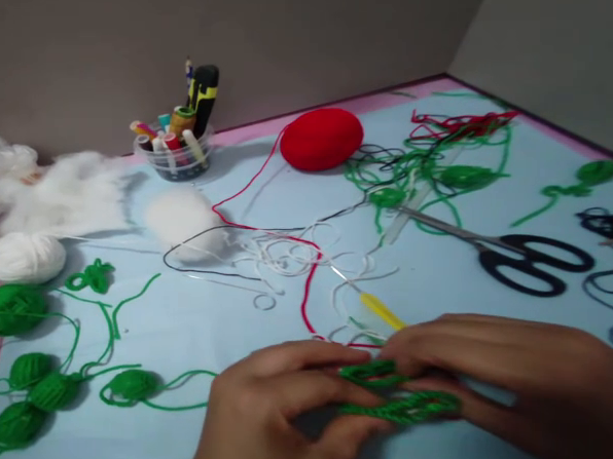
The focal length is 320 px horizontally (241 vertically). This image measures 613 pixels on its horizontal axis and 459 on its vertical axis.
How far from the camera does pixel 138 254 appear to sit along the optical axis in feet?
1.06

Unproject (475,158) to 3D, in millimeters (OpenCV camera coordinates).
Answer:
(160, -98, 439)

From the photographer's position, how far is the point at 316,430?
0.18m

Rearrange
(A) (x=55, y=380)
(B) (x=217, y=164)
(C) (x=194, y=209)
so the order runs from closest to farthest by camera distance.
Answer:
(A) (x=55, y=380)
(C) (x=194, y=209)
(B) (x=217, y=164)

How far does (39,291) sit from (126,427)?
19.4 cm

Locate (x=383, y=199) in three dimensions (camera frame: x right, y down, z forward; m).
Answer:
(0.067, -0.038, 0.374)

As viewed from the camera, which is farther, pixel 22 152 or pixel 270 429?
pixel 22 152

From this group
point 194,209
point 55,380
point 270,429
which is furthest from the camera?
point 194,209

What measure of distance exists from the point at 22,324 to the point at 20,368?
0.05m

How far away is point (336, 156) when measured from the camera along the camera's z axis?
39.6 centimetres

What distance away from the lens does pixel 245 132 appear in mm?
479

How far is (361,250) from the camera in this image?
33.9 cm

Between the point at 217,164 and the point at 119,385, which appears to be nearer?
the point at 119,385

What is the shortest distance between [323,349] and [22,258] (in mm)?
279

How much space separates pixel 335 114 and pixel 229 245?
214 millimetres

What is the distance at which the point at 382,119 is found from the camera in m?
0.48

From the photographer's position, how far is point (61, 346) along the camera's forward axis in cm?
24.2

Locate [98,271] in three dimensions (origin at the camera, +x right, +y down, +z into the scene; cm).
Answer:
(-20.5, 5.8, 28.5)

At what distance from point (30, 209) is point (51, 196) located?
0.03 meters

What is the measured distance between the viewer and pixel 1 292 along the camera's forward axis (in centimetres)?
21.9

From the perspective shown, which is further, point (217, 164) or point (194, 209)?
point (217, 164)

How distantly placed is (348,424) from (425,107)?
46.7cm

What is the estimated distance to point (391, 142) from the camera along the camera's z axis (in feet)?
1.49
